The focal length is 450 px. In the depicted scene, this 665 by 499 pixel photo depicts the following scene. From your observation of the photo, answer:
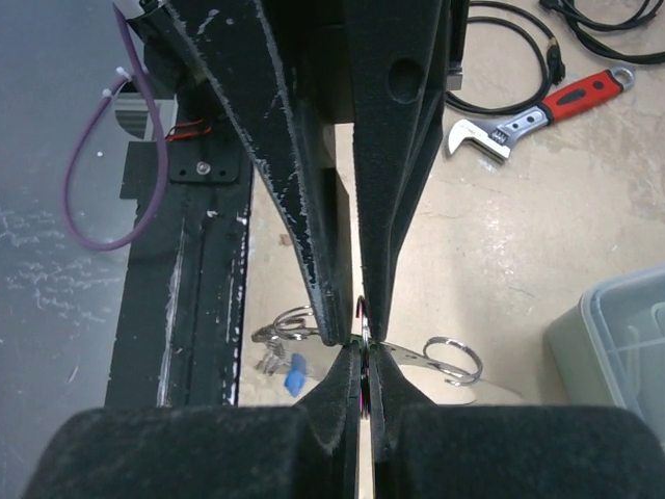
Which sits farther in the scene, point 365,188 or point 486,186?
point 486,186

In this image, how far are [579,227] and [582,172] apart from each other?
67 millimetres

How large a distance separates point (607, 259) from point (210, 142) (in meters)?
0.431

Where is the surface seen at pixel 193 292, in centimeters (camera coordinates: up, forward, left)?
(-4.1, 44.0, 13.0)

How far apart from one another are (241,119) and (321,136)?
0.025 m

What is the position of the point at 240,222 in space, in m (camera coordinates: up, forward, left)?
(0.026, 0.464, 0.091)

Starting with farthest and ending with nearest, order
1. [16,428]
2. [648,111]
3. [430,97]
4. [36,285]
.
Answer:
[648,111] > [36,285] > [16,428] > [430,97]

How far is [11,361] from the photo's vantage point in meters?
0.421

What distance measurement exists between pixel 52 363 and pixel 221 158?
244 millimetres

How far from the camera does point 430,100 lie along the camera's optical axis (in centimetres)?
13.4

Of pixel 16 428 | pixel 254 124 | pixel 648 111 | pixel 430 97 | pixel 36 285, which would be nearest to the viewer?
pixel 254 124

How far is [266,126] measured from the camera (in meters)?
0.108

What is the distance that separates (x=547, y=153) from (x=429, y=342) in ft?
0.829

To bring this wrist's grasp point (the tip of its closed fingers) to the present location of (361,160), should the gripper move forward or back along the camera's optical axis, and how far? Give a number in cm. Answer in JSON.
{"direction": "back", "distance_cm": 3.6}

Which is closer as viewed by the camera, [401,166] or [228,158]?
[401,166]

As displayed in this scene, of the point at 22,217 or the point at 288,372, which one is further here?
the point at 22,217

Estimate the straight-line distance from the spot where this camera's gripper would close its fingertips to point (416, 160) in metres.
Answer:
0.060

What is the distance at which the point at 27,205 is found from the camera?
0.471m

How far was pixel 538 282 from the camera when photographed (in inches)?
17.22

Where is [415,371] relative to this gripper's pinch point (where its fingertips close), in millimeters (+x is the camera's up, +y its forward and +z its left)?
(-86, 267, -66)

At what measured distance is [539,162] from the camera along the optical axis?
48.1cm

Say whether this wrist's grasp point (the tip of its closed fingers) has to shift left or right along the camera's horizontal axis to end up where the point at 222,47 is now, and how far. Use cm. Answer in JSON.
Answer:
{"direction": "left", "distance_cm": 3.4}

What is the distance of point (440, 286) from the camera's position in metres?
0.440

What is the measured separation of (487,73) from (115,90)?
1.375 ft

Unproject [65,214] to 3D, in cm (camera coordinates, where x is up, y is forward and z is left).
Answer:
(3.4, 46.5, 26.0)

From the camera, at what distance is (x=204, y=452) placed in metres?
0.032

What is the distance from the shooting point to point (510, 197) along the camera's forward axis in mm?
468
